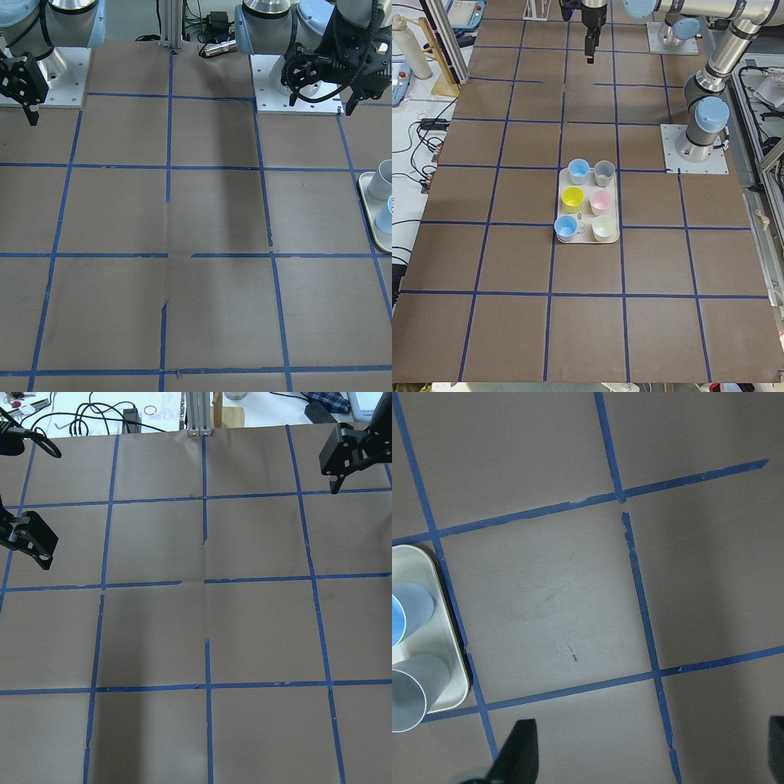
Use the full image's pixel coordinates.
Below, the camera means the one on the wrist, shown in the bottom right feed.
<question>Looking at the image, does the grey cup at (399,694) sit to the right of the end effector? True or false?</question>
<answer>False.</answer>
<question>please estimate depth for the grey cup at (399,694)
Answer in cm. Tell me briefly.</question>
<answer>The distance between the lens and the grey cup at (399,694) is 47.3 cm.</answer>
